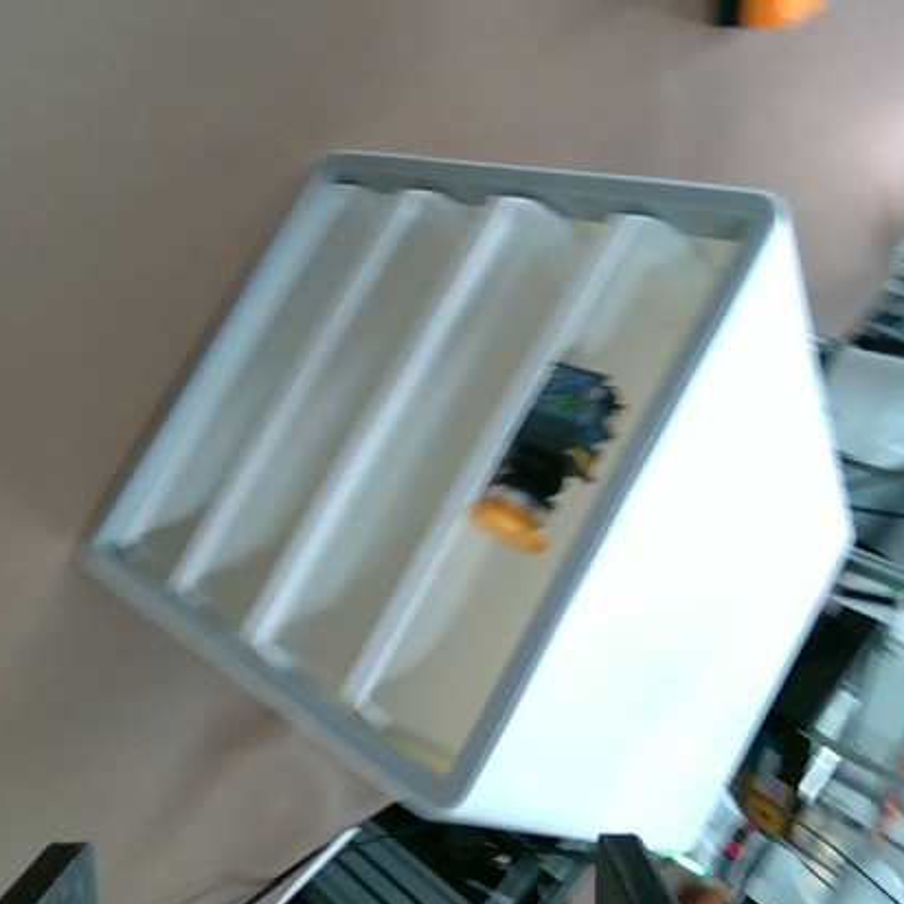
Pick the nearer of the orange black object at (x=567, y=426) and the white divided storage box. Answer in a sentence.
The orange black object is closest.
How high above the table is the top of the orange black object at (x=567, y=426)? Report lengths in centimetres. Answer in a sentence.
Its top is 25.1 cm up.
